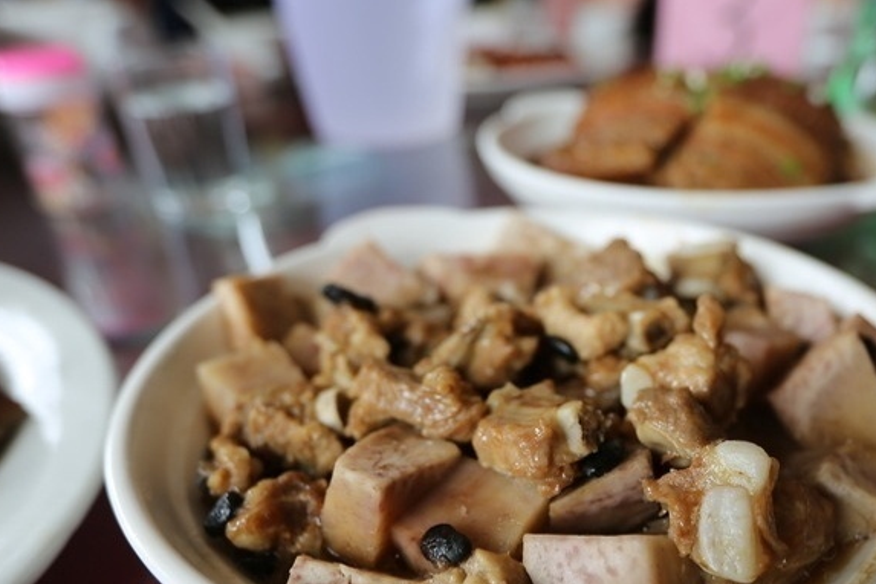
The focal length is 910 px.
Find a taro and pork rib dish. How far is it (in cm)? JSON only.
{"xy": [546, 450], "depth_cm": 22.8}
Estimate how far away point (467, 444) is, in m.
0.248
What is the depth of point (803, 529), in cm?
22.1
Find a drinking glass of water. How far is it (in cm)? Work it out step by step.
Pixel: (185, 132)
Opposite edges: (155, 45), (217, 223)
Span in pixels = √((217 - 155)² + (223 - 45)²) = 188 px
True span ≈ 10.5 cm
Distance = focal length · true span / span in pixels = 910 · 10.5 / 188 = 50.8 cm
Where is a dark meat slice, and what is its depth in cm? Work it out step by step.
Pixel: (745, 152)
Opposite edges: (674, 152), (832, 156)
Span in pixels = √((832 - 674)² + (156 - 152)²) = 158 px
True span ≈ 6.7 cm
Distance = focal length · true span / span in pixels = 910 · 6.7 / 158 = 38.6 cm
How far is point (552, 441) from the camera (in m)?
0.230
